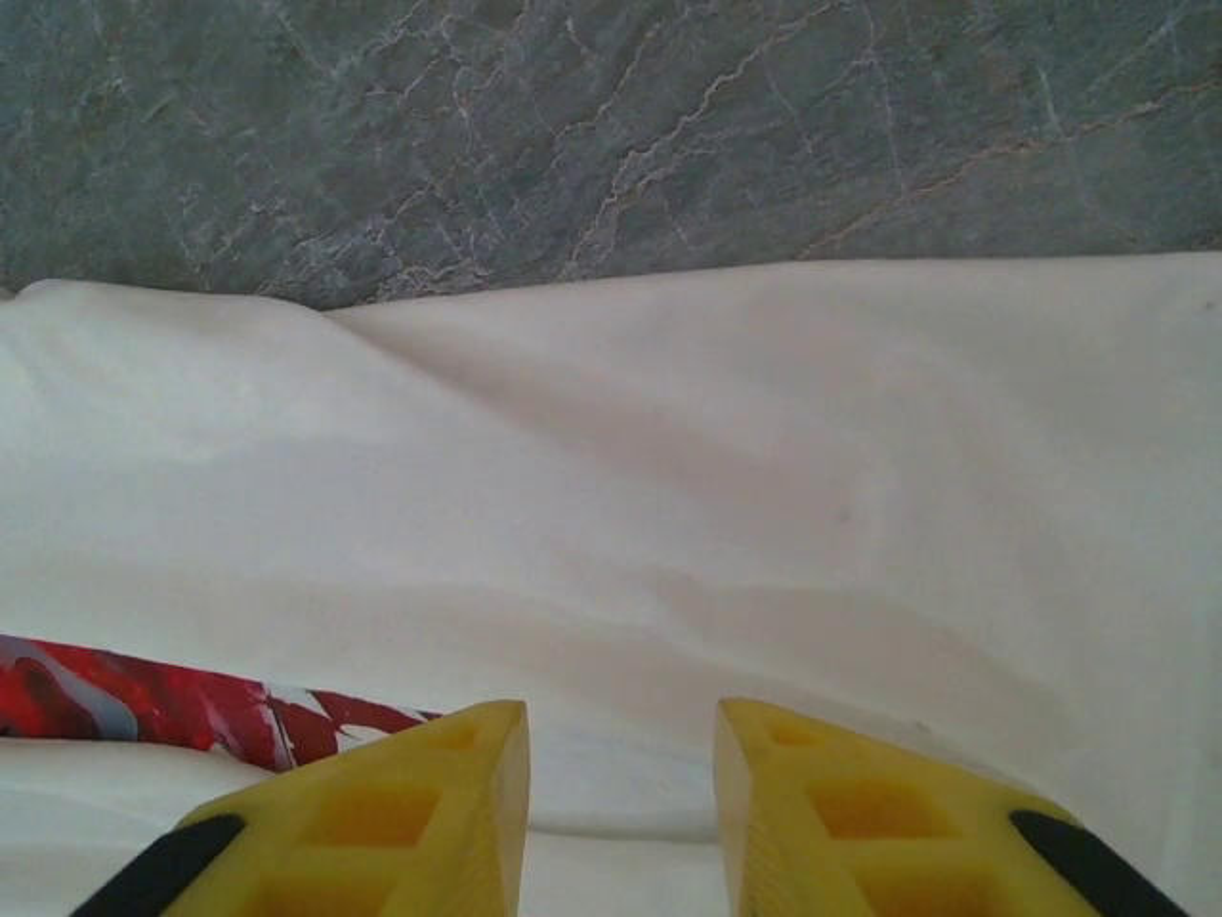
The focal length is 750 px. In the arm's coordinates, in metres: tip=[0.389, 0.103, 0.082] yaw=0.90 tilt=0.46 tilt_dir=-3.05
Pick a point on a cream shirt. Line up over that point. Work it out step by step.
Cream shirt: at (669, 478)
Spot straight below the gripper: (719, 590)
Error right in the picture ≈ -0.010 m
Error up in the picture ≈ 0.023 m
Picture right, in the arm's axes = (cos(yaw), sin(yaw)) = (cos(0.90), sin(0.90)) = (0.622, 0.783)
Picture up, in the arm's axes = (-sin(yaw), cos(yaw)) = (-0.783, 0.622)
Move = error right * picture right + error up * picture up = -0.010 * (0.622, 0.783) + 0.023 * (-0.783, 0.622) = (-0.024, 0.006) m
Goal = tip + move = (0.389, 0.103) + (-0.024, 0.006) = (0.365, 0.109) m
Distance to move = sqrt((-0.024)^2 + 0.006^2) = 0.025 m
Already lined up (within 0.02 m)? 0.025 >= 0.02, so no
